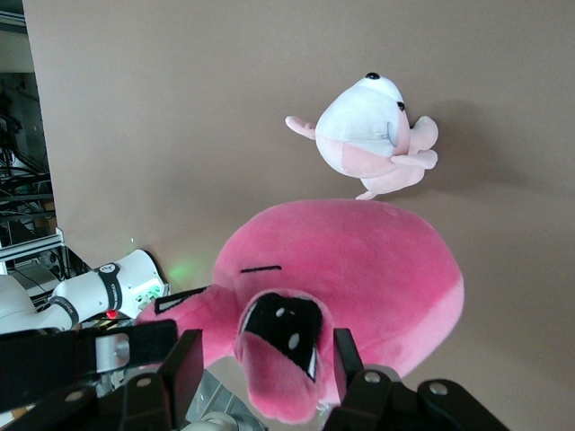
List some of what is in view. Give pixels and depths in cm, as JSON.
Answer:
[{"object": "ear", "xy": [278, 358], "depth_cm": 13.8}]

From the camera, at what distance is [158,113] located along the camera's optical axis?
831 millimetres

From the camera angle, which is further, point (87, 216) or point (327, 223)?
point (87, 216)

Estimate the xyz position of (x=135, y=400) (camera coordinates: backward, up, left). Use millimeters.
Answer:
(-102, -54, 46)

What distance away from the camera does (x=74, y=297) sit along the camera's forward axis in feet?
2.742

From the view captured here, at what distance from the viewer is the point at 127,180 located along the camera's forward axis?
99.9cm

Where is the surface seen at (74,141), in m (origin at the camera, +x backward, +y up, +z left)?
(-1.157, 0.254, 0.724)

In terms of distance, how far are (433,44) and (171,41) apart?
1.819 feet

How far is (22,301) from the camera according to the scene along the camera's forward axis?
791mm

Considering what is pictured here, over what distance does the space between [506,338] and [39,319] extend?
0.908 m

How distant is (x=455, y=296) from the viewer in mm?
185

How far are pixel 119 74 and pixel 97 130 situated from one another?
22.6 centimetres

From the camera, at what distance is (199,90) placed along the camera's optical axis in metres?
0.723

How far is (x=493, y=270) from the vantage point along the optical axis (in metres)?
0.463

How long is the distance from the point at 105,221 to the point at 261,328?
3.866 feet

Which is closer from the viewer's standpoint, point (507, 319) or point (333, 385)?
point (333, 385)

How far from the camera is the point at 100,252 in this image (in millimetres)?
1246

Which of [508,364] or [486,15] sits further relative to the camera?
[508,364]
